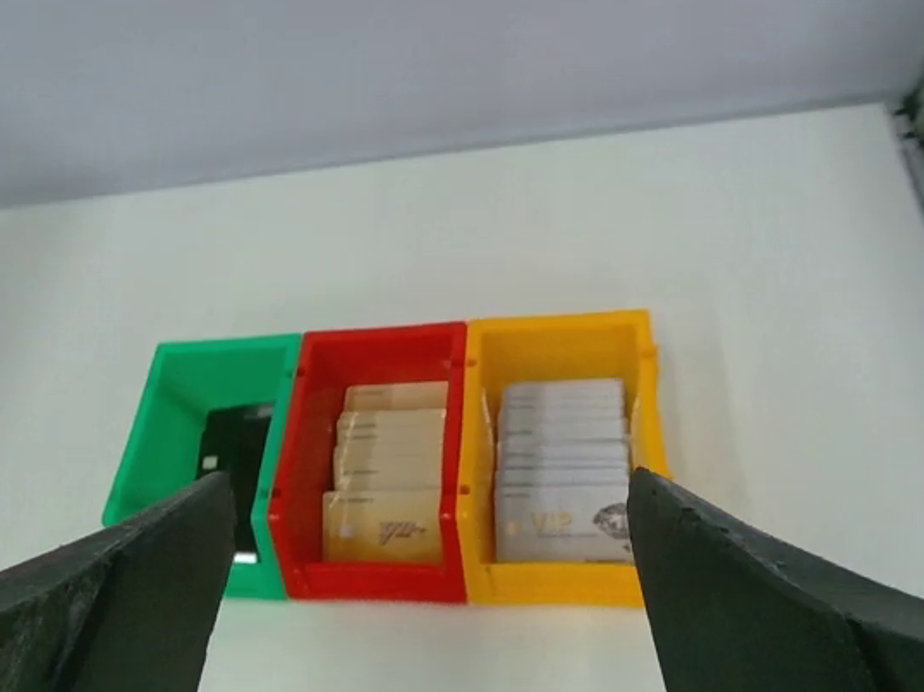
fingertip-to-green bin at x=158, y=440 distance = 0.401 metres
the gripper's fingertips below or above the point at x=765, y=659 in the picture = above
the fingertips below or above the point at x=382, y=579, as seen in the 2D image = above
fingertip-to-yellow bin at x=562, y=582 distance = 0.278 metres
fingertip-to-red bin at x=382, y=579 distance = 0.294 metres
